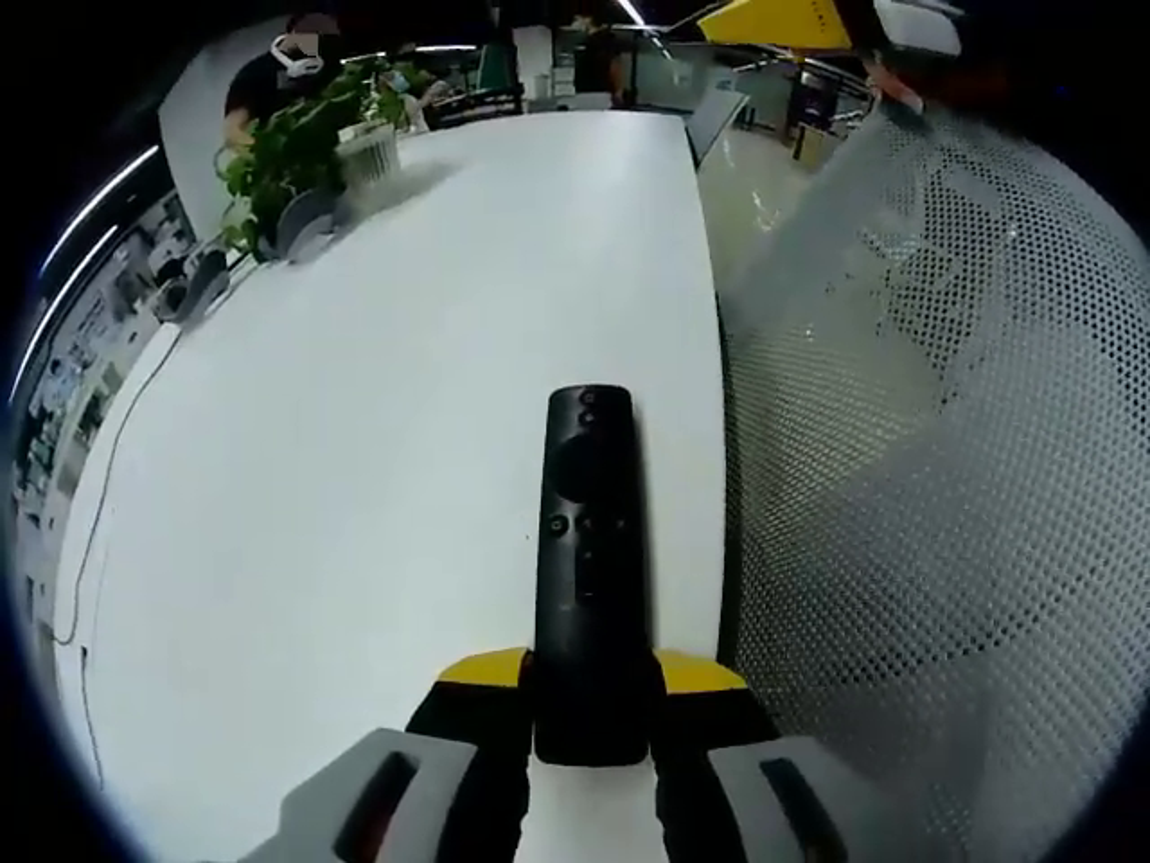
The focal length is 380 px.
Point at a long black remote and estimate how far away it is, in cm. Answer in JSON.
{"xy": [593, 684], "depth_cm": 9.9}
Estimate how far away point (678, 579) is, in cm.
13.8
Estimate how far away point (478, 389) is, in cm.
18.7
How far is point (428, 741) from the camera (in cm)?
5.3
